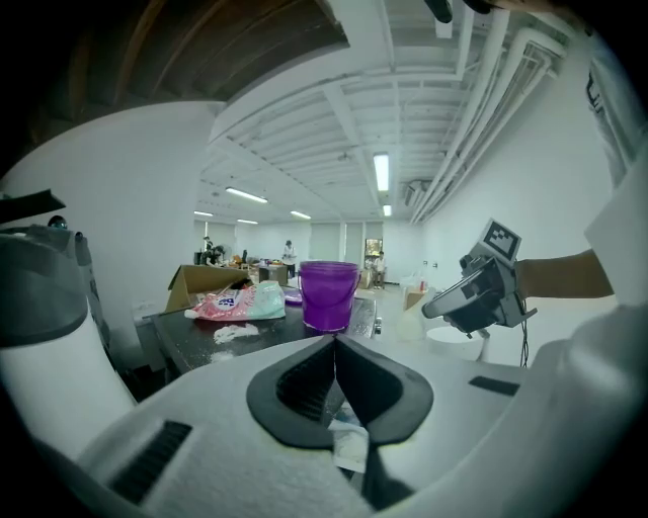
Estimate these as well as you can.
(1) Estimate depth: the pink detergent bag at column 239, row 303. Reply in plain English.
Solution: I'd say 0.37 m.
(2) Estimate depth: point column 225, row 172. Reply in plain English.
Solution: I'd say 2.58 m.
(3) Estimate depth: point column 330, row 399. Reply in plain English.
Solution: I'd say 0.17 m.
